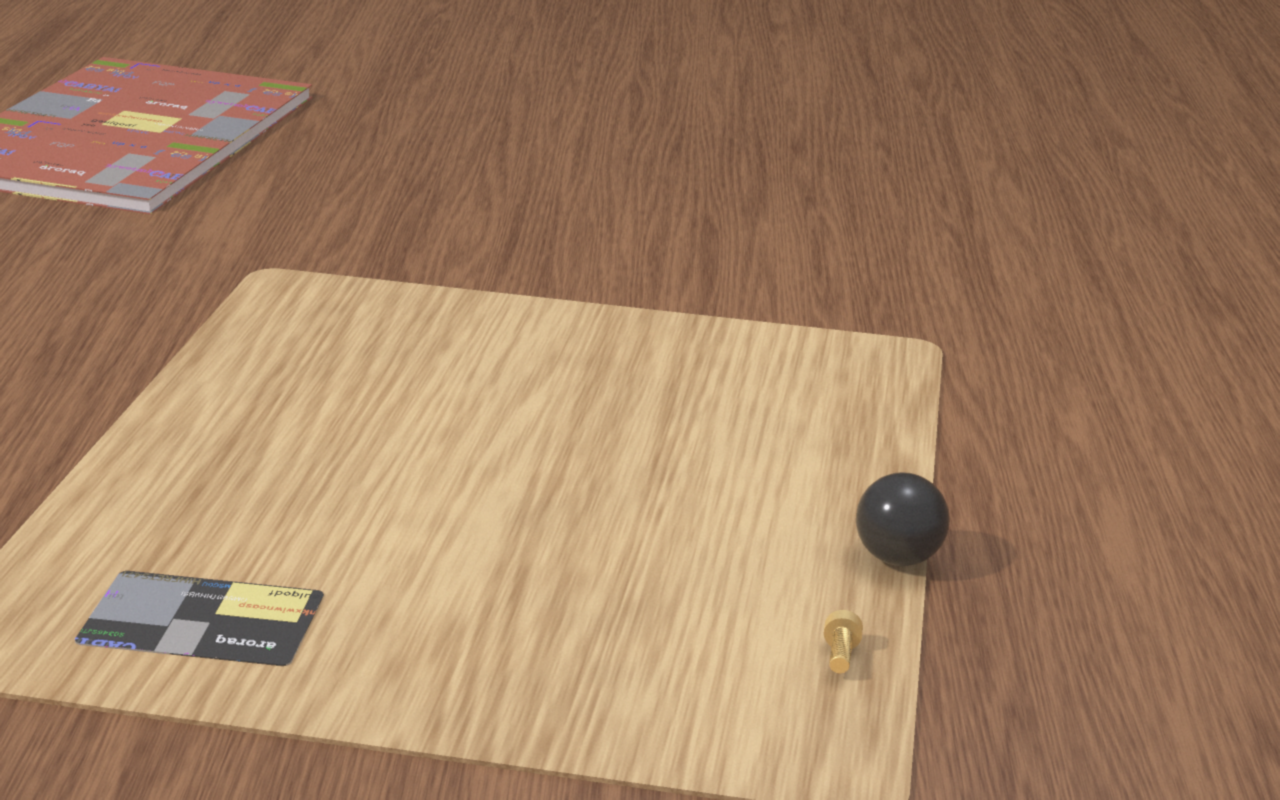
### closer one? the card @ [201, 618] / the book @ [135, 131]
card

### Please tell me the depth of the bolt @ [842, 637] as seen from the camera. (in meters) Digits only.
0.77

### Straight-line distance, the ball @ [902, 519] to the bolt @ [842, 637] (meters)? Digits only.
0.07

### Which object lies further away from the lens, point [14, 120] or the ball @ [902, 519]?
point [14, 120]

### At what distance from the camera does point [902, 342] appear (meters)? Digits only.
1.04

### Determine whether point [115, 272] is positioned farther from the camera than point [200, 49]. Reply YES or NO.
NO.

